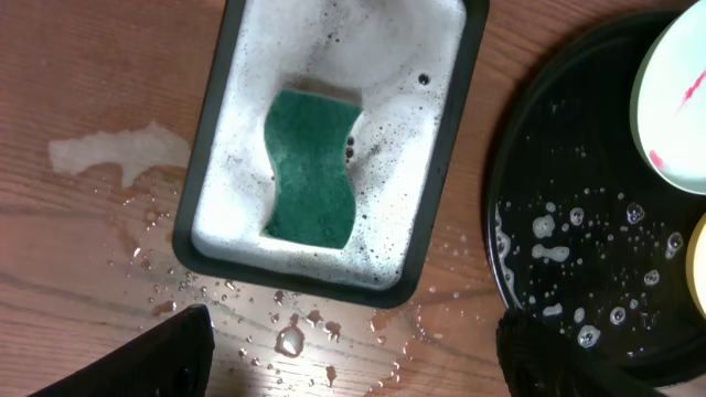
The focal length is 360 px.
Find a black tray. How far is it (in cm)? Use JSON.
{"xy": [574, 254], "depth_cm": 33.9}
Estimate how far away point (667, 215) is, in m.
0.352
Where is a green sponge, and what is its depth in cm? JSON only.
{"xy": [311, 165], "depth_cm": 27.1}
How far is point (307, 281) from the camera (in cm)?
28.6
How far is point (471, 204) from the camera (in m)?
0.327
